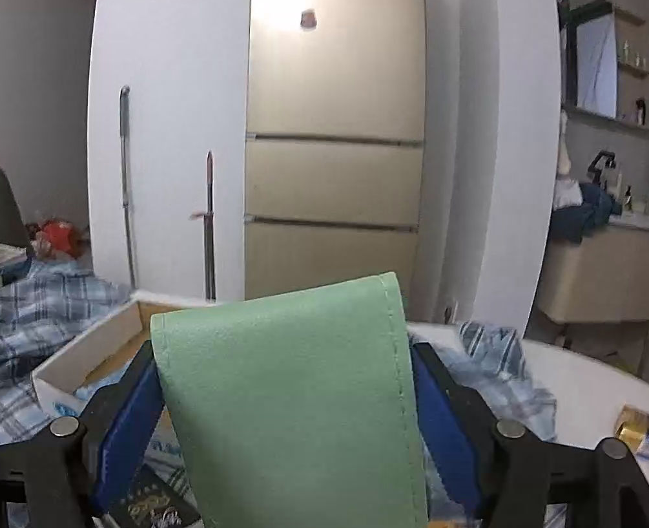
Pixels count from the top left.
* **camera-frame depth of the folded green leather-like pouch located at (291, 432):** 9.9 cm.
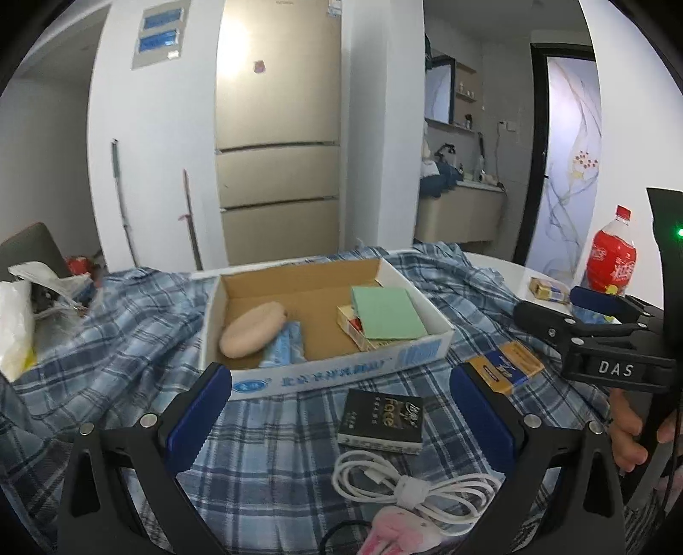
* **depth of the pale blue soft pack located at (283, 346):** 22.7 cm.
